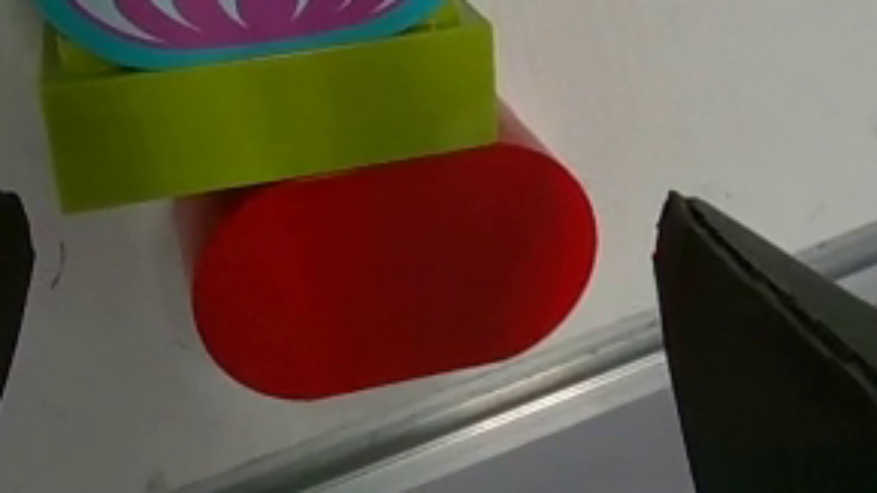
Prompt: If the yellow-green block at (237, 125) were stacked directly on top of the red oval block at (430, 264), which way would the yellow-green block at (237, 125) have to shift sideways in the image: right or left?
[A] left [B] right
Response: B

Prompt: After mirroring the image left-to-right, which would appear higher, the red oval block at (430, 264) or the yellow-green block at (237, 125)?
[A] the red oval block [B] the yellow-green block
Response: B

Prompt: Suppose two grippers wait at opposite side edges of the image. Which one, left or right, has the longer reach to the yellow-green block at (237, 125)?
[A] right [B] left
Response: A

